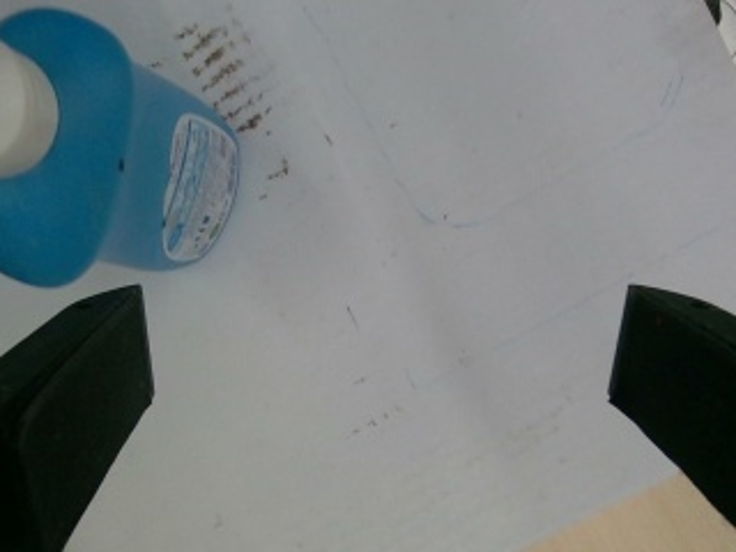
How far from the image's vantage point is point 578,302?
1.011 feet

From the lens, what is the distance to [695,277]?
0.309 meters

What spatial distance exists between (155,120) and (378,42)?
0.171 meters

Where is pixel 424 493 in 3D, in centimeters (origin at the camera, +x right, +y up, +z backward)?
(3.4, -13.5, -31.3)

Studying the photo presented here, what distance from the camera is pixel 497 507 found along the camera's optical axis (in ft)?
1.033

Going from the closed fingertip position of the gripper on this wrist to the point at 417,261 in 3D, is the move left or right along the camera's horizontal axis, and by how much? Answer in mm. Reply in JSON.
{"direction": "right", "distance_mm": 28}

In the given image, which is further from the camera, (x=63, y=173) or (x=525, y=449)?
(x=525, y=449)

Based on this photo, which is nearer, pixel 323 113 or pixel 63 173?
pixel 63 173

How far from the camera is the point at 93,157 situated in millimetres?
147

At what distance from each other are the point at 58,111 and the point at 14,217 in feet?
0.119

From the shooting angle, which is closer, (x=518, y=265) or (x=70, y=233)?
(x=70, y=233)

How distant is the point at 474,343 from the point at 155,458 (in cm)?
21.2

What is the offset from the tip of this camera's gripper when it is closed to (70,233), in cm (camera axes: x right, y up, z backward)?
(-9.6, 2.0, -4.0)

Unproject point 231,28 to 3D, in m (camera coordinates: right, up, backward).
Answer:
(-0.081, 0.146, -0.290)

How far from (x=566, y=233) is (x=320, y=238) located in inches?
5.76

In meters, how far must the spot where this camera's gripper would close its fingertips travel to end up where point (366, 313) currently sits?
0.193

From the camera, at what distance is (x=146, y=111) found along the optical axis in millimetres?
159

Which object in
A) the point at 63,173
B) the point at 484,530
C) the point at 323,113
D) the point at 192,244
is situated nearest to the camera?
the point at 63,173

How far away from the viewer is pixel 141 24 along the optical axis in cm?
28.7

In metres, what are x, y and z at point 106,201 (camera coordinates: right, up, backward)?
(-0.083, 0.024, -0.154)

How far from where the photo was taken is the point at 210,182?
24.2 cm

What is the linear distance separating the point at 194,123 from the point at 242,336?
5.58 inches

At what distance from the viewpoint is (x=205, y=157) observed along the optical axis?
0.227 metres

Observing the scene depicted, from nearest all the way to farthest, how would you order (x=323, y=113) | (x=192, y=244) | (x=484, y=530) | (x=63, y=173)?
1. (x=63, y=173)
2. (x=192, y=244)
3. (x=323, y=113)
4. (x=484, y=530)

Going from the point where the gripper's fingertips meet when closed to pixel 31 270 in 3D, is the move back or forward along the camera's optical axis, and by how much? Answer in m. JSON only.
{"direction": "forward", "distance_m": 0.042}

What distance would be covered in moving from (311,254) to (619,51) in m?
0.215

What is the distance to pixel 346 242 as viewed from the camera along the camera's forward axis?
0.989 feet
